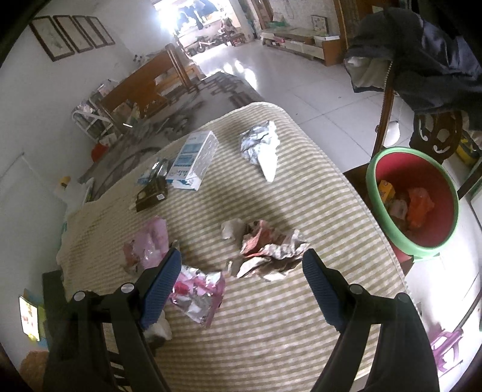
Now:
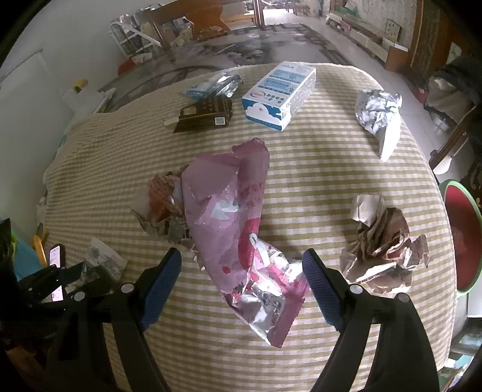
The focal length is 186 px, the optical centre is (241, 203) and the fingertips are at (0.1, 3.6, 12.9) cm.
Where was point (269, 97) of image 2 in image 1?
[179, 173]
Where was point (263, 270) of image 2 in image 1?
[189, 281]
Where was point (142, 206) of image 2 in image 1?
[123, 261]
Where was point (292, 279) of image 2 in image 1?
[214, 285]
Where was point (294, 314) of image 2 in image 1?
[217, 306]
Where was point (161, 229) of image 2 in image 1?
[135, 270]
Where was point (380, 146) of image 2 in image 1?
[264, 172]
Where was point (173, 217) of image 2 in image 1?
[138, 262]
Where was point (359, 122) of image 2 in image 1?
[247, 159]
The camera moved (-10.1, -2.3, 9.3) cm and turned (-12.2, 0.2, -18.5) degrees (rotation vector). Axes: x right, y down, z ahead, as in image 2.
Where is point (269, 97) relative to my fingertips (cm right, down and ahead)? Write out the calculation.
Match in image 1: (179, 173)
Lens distortion: too large to triangulate
Depth by eye ≈ 17.4 cm
Right of the camera ≈ 3.0 cm
Down from the camera ≈ -11.3 cm
Offset = (right, down, depth) - fingertips = (3.0, -11.3, 17.4) - (0.1, 3.6, 12.9) = (2.9, -14.9, 4.5) cm
Between the fingers? no
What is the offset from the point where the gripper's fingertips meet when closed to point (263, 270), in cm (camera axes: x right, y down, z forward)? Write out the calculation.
Match in image 1: (189, 281)
Lens distortion: too large to triangulate
Depth by eye ≈ 12.8 cm
Right of the camera ≈ 1.6 cm
Down from the camera ≈ 4.9 cm
Offset = (right, down, depth) - fingertips = (1.6, 4.9, 12.8) - (0.1, 3.6, 12.9) = (1.5, 1.3, -0.1) cm
Between the fingers? maybe
